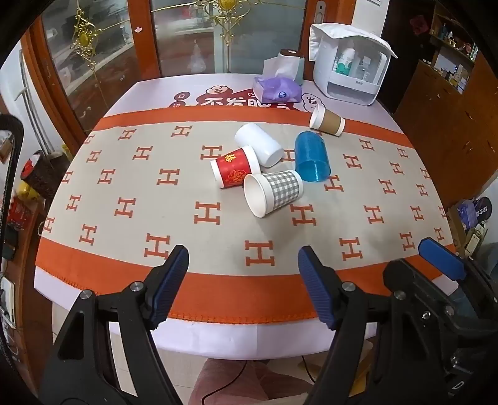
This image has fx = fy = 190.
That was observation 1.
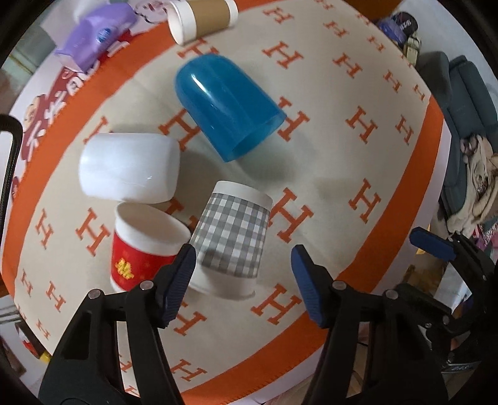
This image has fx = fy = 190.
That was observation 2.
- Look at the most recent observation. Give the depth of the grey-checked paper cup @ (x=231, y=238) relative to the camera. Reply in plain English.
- Roughly 139 millimetres from the viewpoint.
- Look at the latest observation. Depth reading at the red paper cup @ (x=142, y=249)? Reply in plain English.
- 129 millimetres from the camera.
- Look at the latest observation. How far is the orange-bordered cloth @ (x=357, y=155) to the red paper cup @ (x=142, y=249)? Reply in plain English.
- Straight line: 267 millimetres.
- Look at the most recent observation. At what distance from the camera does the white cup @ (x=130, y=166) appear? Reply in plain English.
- Close to 140 millimetres.
